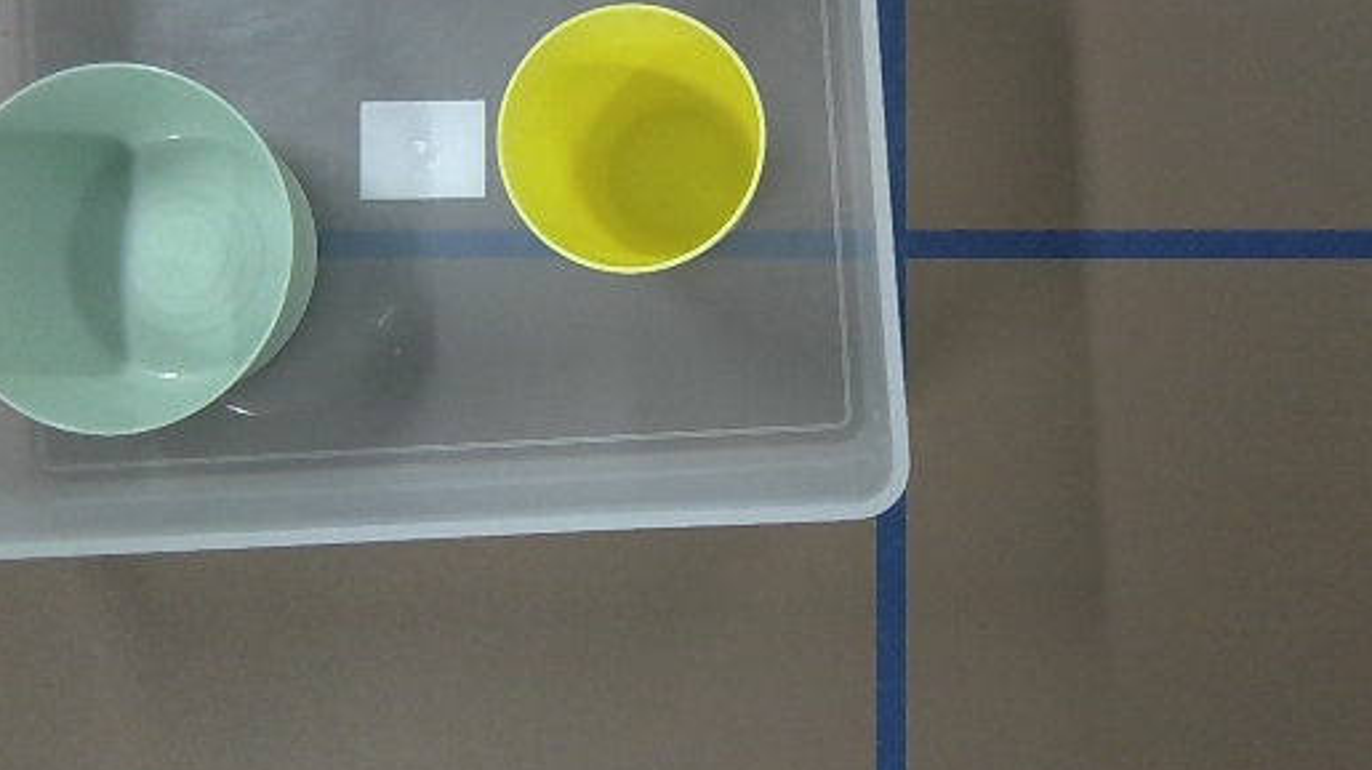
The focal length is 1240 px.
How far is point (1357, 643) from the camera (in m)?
0.414
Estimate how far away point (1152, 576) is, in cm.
41.8
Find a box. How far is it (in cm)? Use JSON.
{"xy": [869, 33], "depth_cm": 33.5}
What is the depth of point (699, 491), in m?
0.354
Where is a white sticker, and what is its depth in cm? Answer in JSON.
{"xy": [422, 153], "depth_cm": 43.7}
